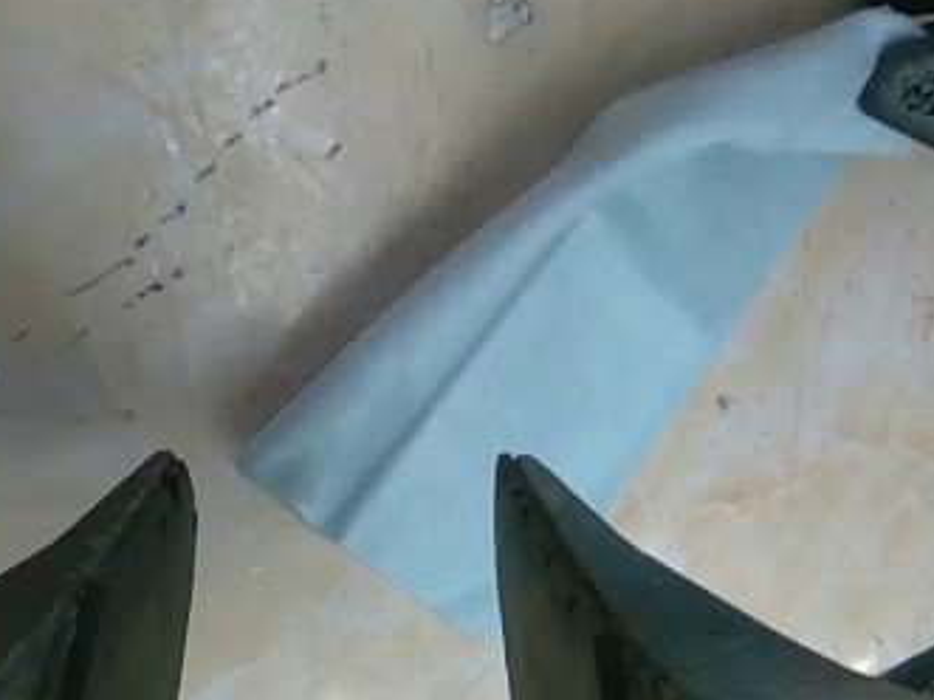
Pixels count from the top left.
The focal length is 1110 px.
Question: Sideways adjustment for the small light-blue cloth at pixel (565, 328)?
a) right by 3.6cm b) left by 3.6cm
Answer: a

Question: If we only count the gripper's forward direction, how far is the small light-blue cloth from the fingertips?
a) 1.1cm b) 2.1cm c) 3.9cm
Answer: c

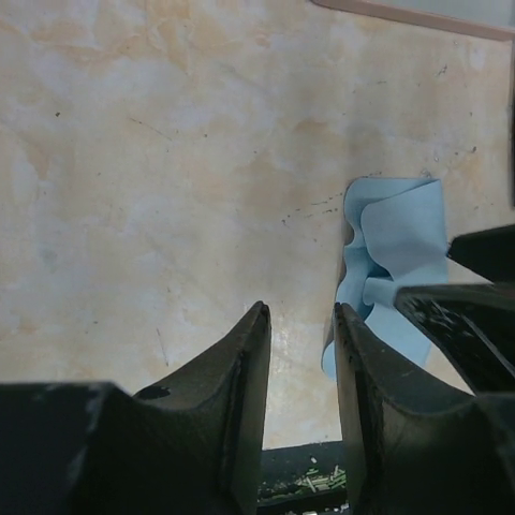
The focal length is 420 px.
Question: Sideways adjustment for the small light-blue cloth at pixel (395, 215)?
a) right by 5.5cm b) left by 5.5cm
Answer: a

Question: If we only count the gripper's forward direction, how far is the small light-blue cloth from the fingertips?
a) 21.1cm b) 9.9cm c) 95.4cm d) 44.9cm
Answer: b

